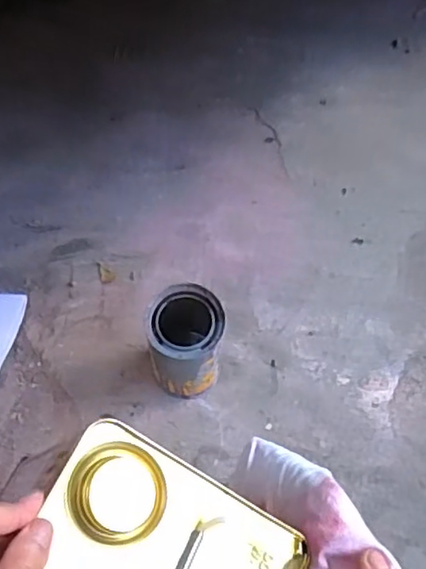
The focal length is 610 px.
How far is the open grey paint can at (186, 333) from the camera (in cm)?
60.0
